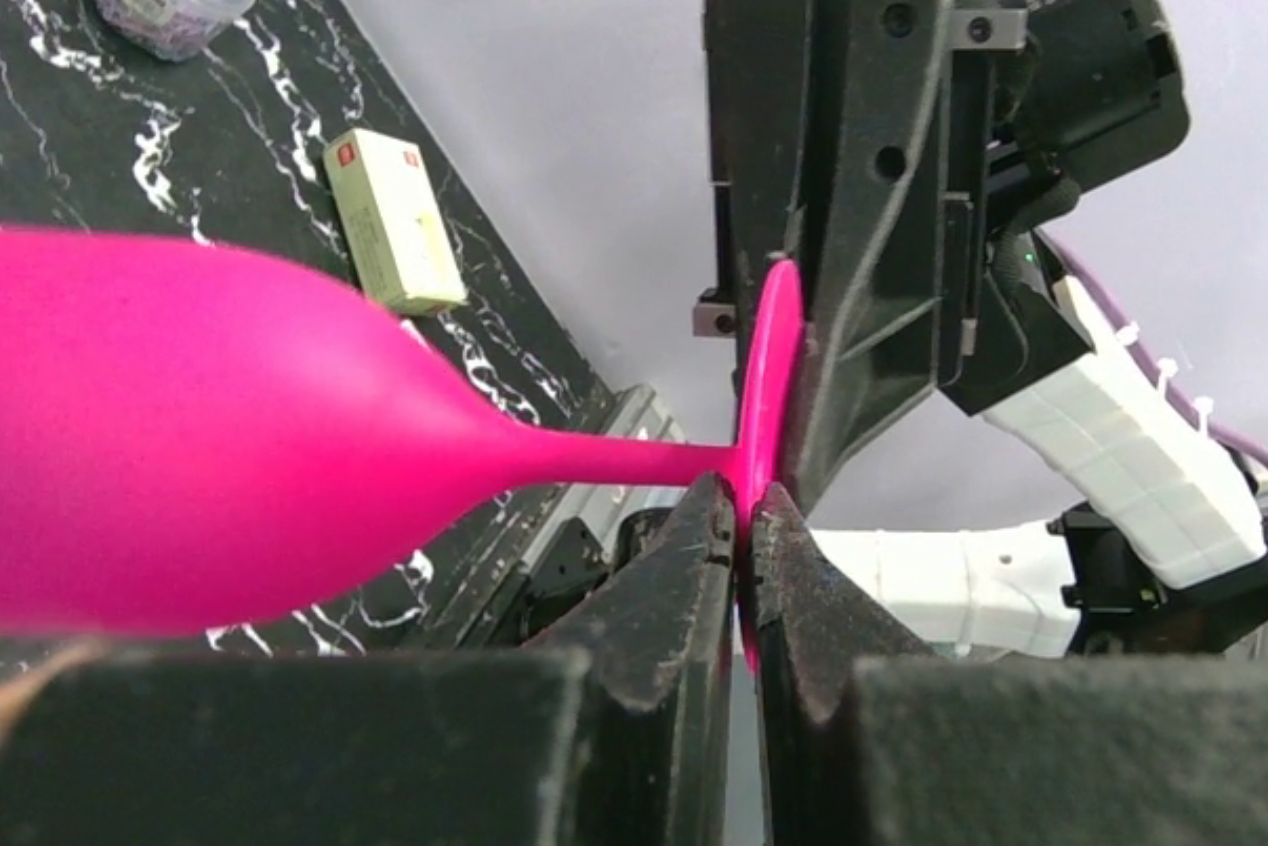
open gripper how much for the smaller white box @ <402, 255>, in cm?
About 6.0cm across.
